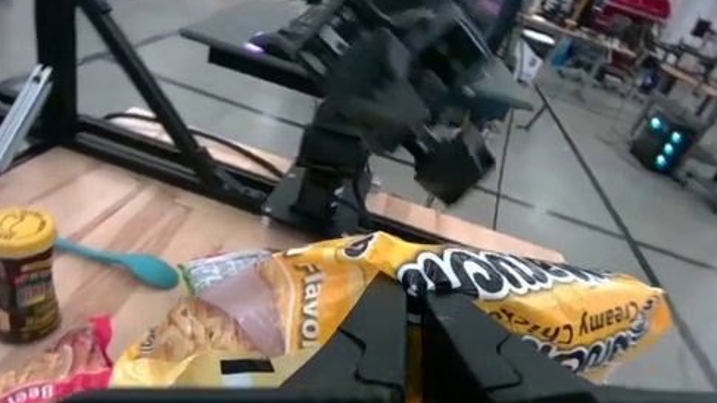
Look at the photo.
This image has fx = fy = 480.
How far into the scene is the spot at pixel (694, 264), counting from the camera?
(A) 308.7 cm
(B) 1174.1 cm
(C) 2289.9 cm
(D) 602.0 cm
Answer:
(A)
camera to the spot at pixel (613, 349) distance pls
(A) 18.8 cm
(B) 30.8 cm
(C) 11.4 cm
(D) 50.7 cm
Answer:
(C)
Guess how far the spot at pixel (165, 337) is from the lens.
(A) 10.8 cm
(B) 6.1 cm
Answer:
(A)
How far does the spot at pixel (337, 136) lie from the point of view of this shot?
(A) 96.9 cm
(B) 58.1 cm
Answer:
(B)
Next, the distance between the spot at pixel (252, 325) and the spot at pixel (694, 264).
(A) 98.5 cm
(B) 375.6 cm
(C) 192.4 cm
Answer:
(B)
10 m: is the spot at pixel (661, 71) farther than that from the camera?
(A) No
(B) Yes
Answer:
(A)
